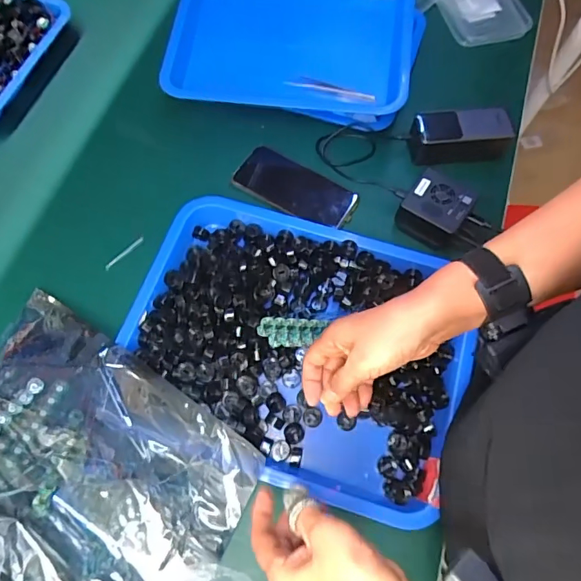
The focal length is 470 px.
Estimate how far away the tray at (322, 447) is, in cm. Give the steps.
Endpoints: (129, 309), (459, 402)
Physical size ≈ 38.8 cm
Size in pixels = sqrt((459 - 129)^2 + (402 - 309)^2) = 343 px
Depth = focal length * physical size / size in pixels = 470 * 38.8 / 343 = 53.2 cm
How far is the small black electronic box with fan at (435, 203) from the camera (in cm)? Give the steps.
Endpoints: (453, 180), (414, 238)
Physical size ≈ 8.8 cm
Size in pixels = sqrt((453 - 414)^2 + (238 - 180)^2) = 70 px
Depth = focal length * physical size / size in pixels = 470 * 8.8 / 70 = 59.1 cm
